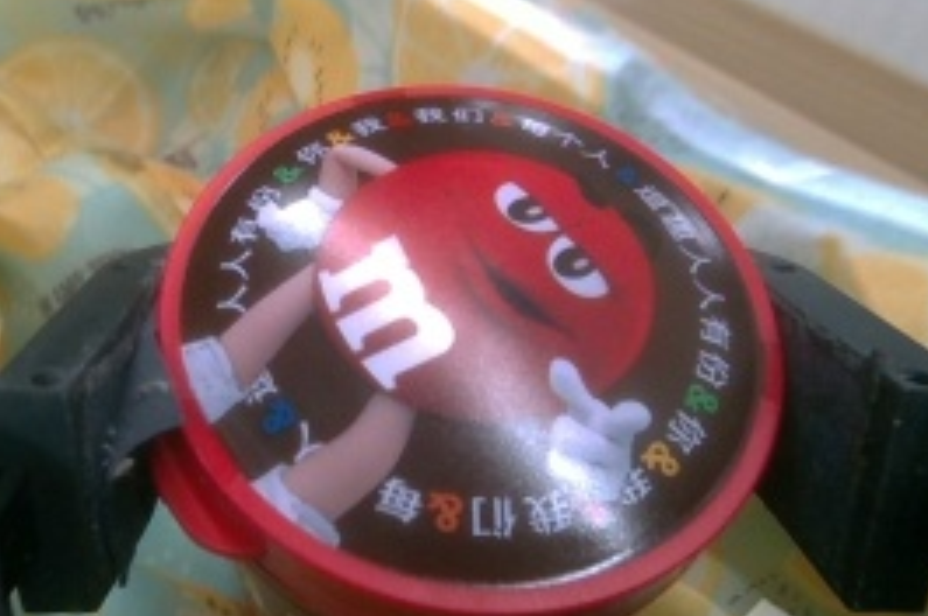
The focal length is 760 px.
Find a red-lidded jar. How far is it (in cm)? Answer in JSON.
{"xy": [464, 320], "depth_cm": 7.5}
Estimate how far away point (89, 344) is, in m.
0.07
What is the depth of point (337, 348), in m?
0.07
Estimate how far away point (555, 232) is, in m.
0.08
